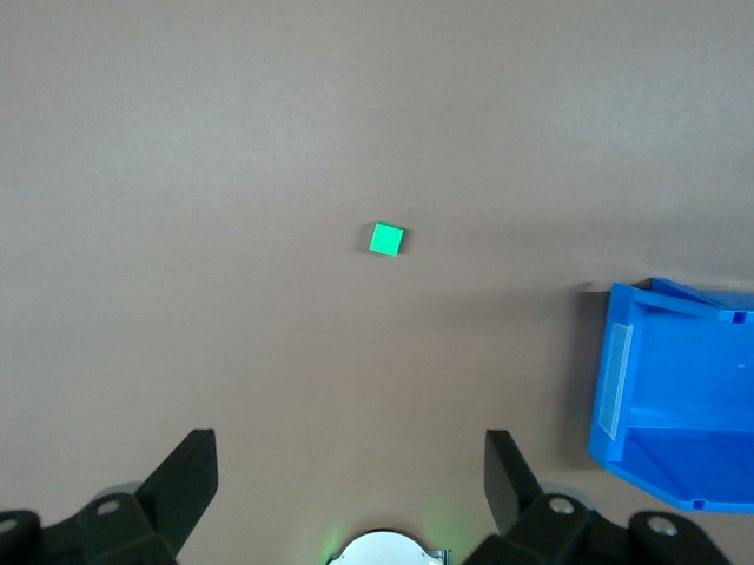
Planning a pinch grasp on the green cube: how wide is it (centimetres)? Leave out the unit.
3.5

Tell me how far into the scene the green cube sits, measured from the camera. I need it in centimetres. Leave out the unit.
57.3

Tell me the distance between the camera and the empty blue bin. I need it in centimetres. Leave out the unit.
62.8

